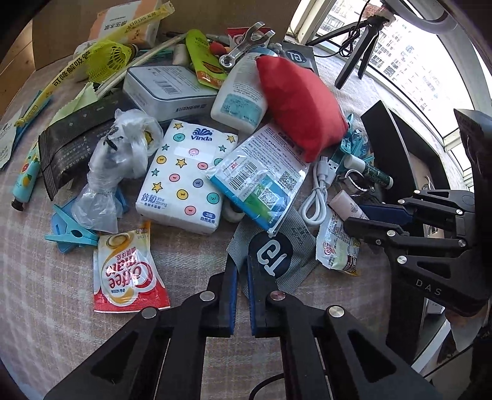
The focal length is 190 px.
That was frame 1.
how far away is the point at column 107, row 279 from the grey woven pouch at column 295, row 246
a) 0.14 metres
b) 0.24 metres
a

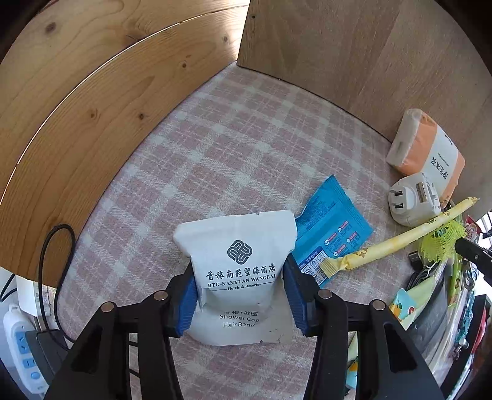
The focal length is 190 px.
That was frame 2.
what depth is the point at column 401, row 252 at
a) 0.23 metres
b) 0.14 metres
b

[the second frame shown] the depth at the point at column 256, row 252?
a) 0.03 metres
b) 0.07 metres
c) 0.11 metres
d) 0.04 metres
c

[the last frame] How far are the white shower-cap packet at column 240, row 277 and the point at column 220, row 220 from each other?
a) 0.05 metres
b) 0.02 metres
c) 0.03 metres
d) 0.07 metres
c

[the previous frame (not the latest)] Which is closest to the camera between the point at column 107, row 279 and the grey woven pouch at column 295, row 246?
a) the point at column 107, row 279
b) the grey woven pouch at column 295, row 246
a

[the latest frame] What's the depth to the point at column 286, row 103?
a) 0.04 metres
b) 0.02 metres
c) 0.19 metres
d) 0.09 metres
c

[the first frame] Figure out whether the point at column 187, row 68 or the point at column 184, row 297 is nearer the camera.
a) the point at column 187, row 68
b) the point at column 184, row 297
b

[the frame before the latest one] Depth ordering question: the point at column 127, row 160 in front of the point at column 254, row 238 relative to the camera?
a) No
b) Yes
b

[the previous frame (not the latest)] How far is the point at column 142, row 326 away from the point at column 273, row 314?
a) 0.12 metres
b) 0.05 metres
b

